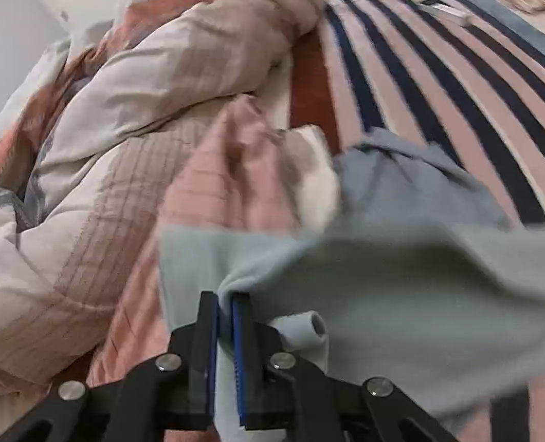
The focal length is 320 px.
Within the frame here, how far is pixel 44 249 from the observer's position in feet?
0.83

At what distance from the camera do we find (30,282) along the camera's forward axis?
0.23m

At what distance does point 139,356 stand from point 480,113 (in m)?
0.44

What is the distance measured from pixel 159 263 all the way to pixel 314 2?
765 mm

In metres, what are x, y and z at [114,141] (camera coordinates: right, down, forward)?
(-0.208, -0.107, 0.373)

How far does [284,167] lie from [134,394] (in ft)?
0.64

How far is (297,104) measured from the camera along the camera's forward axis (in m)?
0.49

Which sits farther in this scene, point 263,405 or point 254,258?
point 254,258

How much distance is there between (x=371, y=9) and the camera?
0.66 meters

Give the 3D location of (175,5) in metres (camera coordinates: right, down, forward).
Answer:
(-0.165, -0.404, 0.465)

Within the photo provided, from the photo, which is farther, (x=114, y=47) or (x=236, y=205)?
(x=114, y=47)

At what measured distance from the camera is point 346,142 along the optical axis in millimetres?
386

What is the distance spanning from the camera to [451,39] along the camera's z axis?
17.44 inches

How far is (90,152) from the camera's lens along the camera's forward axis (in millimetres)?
361

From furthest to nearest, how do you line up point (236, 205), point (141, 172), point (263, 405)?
1. point (141, 172)
2. point (236, 205)
3. point (263, 405)

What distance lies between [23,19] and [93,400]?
10.885ft

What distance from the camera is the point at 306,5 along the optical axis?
1.954 ft
